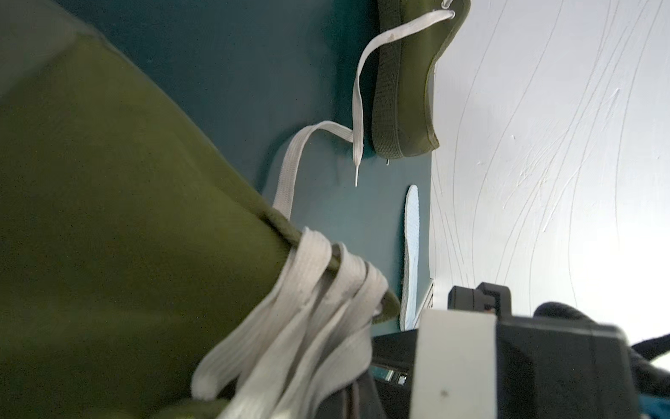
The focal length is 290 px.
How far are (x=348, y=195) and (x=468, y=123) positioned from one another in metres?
0.462

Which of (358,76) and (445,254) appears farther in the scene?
(445,254)

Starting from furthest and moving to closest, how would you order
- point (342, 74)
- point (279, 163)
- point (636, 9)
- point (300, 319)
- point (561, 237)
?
point (561, 237) → point (636, 9) → point (342, 74) → point (279, 163) → point (300, 319)

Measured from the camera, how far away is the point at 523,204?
0.592 metres

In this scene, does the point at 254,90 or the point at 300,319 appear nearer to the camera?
the point at 300,319

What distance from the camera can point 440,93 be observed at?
0.630 meters

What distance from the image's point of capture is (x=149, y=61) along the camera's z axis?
0.122 m

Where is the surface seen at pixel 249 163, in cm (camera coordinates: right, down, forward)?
(-4.9, -2.5, 17.0)

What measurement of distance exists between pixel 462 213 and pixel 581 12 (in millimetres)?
396

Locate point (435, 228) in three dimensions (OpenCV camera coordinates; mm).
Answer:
(250, 44, 699)

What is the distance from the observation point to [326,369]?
3.16 inches

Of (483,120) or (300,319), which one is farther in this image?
(483,120)

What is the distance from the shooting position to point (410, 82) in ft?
0.921

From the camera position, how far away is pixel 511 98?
565mm

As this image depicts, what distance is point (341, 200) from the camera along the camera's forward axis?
0.273m

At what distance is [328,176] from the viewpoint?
249 mm

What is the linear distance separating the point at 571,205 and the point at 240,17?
65.7 cm

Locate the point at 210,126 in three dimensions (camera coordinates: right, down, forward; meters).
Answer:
(-0.062, -0.039, 0.147)

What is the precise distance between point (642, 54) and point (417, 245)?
476mm

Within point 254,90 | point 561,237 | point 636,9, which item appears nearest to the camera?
point 254,90

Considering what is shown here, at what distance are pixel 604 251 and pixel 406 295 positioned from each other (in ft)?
1.364

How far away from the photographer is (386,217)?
38.6 centimetres

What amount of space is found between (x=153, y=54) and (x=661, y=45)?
0.710m
